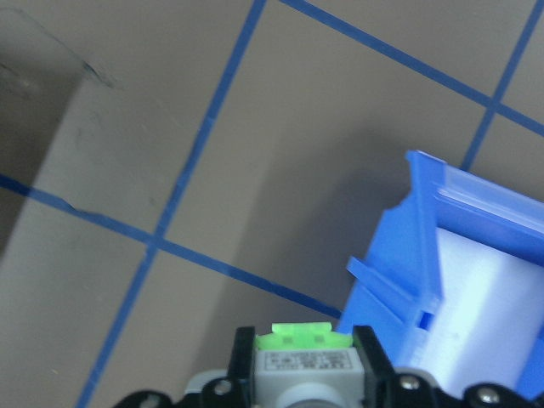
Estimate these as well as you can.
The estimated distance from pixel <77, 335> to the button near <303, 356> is 29.0 cm.
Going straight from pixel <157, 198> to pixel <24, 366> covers 19.0 cm.
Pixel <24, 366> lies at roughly 34.4 cm from the camera.
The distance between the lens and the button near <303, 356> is 13.3 cm.
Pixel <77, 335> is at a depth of 34.7 cm.
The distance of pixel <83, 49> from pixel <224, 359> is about 29.7 cm.
